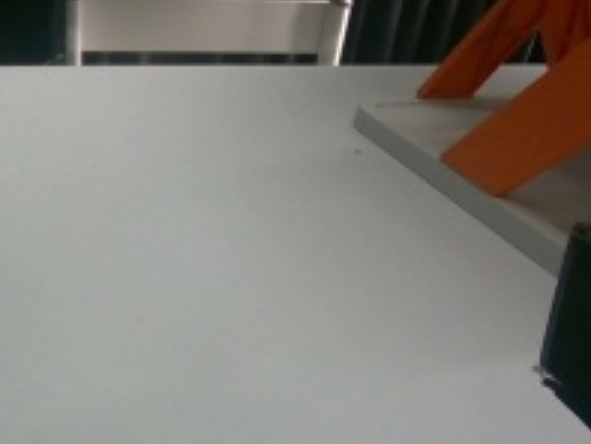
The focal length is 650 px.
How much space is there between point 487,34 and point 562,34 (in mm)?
43

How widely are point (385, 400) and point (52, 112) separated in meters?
0.232

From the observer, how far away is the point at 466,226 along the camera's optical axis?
0.297m

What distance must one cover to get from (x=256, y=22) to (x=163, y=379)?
161.5cm

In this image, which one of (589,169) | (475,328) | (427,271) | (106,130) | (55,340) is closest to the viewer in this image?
(55,340)

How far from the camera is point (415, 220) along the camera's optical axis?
29.6 cm

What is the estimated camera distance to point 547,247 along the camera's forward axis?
0.901 feet

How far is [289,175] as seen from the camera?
0.311 m

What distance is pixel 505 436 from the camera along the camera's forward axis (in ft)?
0.627

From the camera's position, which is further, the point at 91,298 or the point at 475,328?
the point at 475,328

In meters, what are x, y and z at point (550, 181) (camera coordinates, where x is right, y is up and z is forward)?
(0.114, 0.019, 0.325)

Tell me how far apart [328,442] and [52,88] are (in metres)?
0.271

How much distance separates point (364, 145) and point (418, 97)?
2.80 inches

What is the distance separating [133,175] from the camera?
283 millimetres

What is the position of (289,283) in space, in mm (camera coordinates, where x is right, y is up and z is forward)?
(-3, -22, 234)

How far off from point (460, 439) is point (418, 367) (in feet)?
0.090

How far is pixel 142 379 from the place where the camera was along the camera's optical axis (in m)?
0.179

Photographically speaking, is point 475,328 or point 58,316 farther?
point 475,328

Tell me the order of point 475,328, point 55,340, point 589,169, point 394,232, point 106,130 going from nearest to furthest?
point 55,340, point 475,328, point 394,232, point 106,130, point 589,169

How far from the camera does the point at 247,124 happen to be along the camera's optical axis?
358 mm

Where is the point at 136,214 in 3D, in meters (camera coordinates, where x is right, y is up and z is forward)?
(-0.064, 0.003, 0.254)

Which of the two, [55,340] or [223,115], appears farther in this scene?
[223,115]

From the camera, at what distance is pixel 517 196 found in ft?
0.991
